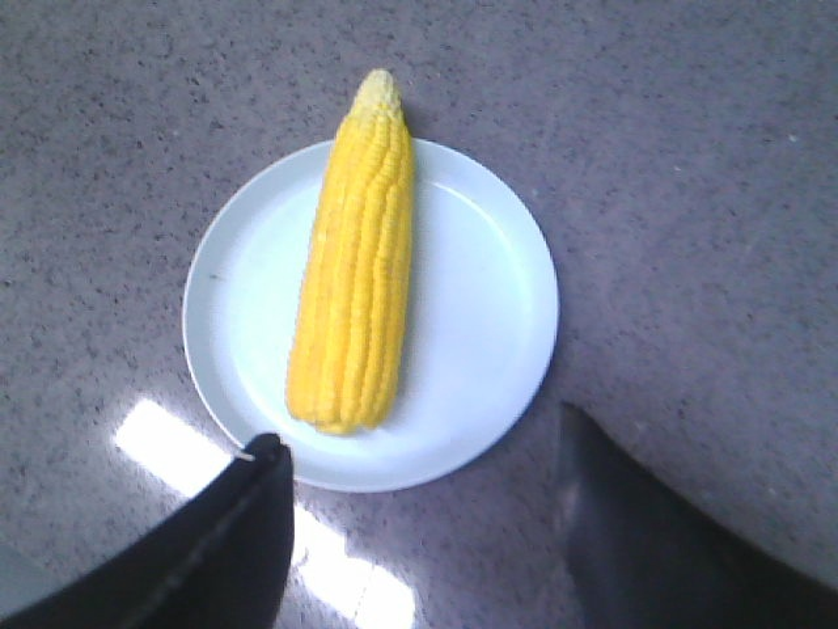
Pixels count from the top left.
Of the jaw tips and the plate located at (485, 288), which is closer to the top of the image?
The plate located at (485, 288) is nearer the top of the image than the jaw tips.
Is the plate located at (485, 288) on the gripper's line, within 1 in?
no
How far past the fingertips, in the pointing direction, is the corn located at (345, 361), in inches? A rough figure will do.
6 in.
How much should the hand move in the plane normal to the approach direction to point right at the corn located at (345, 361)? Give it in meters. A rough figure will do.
The in-plane displacement from the gripper axis to the corn located at (345, 361) amounts to 0.04 m to the left and 0.05 m down.
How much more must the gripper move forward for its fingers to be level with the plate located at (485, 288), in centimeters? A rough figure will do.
22 cm from the fingertips.
